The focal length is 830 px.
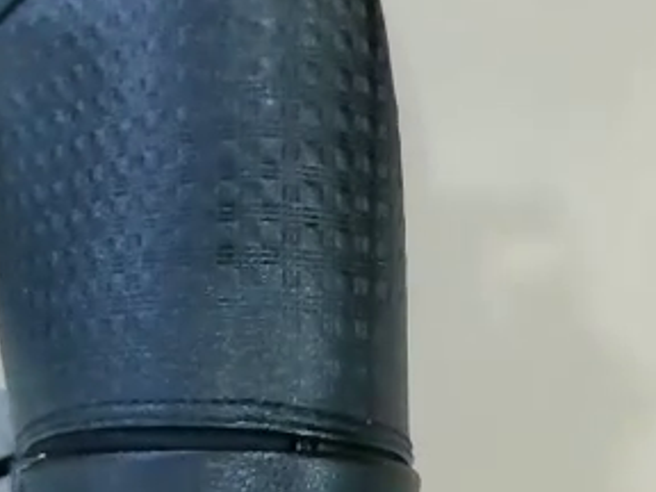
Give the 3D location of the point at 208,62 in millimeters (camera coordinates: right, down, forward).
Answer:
(-16, -25, 112)

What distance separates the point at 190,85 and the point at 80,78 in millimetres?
18

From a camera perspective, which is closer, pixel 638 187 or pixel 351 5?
pixel 351 5

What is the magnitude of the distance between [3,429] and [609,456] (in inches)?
52.40

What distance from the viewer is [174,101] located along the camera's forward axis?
11.1 cm

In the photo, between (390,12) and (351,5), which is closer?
(351,5)

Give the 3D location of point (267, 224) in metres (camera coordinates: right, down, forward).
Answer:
(-0.008, -0.003, 0.110)

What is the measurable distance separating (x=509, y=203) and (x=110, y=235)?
27.6 cm

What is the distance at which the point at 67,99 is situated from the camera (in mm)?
116

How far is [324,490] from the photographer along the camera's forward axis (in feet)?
0.343

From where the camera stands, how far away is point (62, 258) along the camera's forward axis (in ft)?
0.369

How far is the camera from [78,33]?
11.7cm

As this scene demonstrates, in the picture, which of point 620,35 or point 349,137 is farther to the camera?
point 620,35

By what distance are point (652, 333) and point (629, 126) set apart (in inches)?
3.70

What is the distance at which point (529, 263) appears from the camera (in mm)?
361

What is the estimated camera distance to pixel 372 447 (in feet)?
0.365

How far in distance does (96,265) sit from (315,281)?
3.0cm

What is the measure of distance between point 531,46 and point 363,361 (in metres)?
0.285

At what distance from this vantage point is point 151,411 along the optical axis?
10.4 centimetres

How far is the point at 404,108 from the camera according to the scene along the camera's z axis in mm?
372

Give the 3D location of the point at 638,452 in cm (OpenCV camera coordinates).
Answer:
(14.2, 9.2, 35.0)
